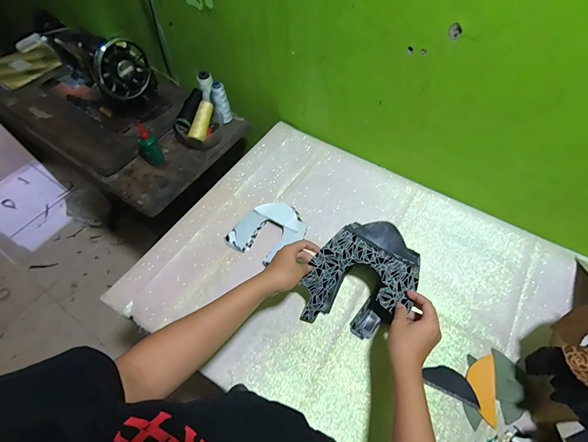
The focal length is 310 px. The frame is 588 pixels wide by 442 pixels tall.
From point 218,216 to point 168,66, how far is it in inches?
24.09

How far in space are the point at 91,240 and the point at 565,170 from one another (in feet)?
5.94

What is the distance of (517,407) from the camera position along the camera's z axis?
1.651ft

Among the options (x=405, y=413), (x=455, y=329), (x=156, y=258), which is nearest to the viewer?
(x=405, y=413)

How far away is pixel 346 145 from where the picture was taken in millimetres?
832

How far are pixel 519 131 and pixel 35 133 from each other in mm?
1185

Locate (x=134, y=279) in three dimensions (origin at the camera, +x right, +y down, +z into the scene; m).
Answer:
(-0.323, 0.119, 0.628)

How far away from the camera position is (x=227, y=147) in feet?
2.86

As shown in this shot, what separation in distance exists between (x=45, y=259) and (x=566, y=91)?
6.349 feet

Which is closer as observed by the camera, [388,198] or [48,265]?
[388,198]

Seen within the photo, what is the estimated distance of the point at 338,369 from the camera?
1.788ft

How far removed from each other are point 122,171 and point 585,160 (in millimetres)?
967

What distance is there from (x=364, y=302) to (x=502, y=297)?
27.1 centimetres

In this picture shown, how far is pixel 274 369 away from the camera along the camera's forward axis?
54.7cm

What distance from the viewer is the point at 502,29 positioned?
1.472ft

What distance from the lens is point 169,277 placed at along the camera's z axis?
25.00 inches

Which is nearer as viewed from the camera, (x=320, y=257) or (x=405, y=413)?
(x=405, y=413)

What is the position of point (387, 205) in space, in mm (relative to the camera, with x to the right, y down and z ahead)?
(220, -35, 730)

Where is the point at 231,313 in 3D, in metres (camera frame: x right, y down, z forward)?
(-0.087, 0.128, 0.430)

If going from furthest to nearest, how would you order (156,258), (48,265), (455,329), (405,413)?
(48,265) → (156,258) → (455,329) → (405,413)

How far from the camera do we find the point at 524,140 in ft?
1.78

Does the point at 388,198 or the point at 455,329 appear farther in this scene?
the point at 388,198

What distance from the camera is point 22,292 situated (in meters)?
1.41
